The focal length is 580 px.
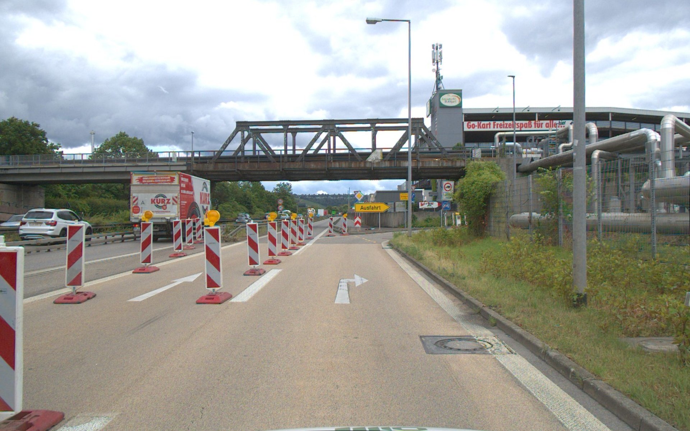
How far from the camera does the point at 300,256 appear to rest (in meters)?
20.8

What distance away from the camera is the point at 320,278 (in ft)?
45.8

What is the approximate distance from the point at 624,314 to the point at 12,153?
8764cm

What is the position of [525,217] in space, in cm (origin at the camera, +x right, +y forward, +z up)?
(661, 2189, -21)

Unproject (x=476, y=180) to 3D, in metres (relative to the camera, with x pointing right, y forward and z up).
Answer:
(6.00, 27.60, 1.41)

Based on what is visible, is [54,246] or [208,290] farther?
[54,246]

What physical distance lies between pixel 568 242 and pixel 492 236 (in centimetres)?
504

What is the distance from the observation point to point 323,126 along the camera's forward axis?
66073 mm

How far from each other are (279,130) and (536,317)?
6600 centimetres

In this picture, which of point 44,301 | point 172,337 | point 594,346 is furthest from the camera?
point 44,301

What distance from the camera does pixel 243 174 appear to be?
219ft

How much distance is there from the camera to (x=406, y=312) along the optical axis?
928cm

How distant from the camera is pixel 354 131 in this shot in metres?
71.2

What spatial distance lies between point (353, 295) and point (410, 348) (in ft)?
14.5

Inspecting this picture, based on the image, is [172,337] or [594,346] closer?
[594,346]

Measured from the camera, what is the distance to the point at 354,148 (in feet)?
216

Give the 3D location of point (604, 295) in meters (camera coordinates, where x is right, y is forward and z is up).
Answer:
(4.06, 9.30, -1.27)

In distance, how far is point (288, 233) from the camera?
22100 mm

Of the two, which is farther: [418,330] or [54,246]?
[54,246]

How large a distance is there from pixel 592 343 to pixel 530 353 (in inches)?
25.7

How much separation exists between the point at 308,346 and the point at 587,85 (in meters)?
5.46

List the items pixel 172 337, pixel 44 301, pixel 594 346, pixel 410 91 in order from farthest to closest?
1. pixel 410 91
2. pixel 44 301
3. pixel 172 337
4. pixel 594 346

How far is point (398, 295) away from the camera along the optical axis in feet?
37.1
